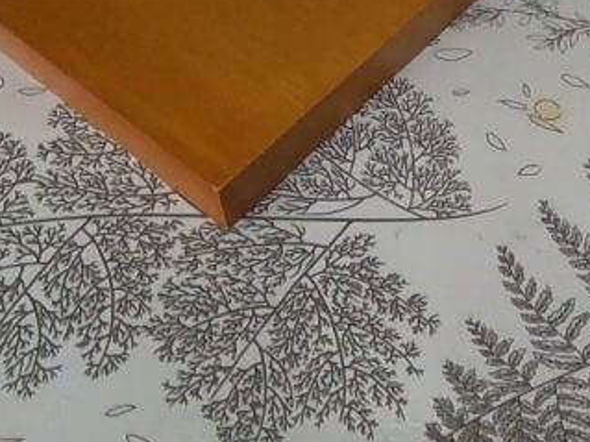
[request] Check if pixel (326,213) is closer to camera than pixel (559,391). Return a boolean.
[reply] False
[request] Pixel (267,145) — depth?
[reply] 16.9 cm
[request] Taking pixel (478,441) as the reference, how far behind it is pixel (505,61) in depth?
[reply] 5.1 cm
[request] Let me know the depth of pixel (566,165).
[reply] 18.4 cm
